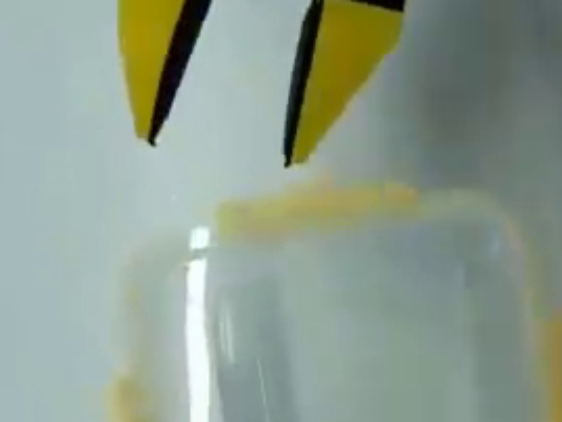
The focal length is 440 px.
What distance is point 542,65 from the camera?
222 millimetres

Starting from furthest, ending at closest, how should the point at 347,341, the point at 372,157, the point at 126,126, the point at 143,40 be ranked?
the point at 126,126
the point at 372,157
the point at 347,341
the point at 143,40

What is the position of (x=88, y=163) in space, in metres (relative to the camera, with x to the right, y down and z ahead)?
(-0.119, -0.034, 0.255)

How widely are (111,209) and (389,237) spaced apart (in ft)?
0.504

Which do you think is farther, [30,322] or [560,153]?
[30,322]

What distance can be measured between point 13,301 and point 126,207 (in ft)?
0.326

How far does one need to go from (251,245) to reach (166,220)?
0.167 feet

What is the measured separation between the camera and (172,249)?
0.742ft

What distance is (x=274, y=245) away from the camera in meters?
0.216

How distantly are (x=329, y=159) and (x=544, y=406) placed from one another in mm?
164

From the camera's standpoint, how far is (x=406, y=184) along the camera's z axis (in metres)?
0.213

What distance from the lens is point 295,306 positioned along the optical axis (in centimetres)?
20.5

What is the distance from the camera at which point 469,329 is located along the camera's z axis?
18.6cm

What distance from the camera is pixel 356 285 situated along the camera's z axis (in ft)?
0.664

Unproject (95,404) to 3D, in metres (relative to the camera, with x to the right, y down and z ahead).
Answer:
(-0.107, 0.097, 0.211)

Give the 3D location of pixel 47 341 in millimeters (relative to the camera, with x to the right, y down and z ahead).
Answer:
(-142, 67, 228)

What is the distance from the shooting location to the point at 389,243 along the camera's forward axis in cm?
20.6

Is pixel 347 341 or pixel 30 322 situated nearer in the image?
pixel 347 341

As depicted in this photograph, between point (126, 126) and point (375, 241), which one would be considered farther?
point (126, 126)

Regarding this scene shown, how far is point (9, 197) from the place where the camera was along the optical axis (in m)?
0.265

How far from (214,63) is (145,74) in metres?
0.153

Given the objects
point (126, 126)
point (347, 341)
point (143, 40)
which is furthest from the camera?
point (126, 126)

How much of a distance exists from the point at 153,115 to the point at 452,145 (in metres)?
0.154
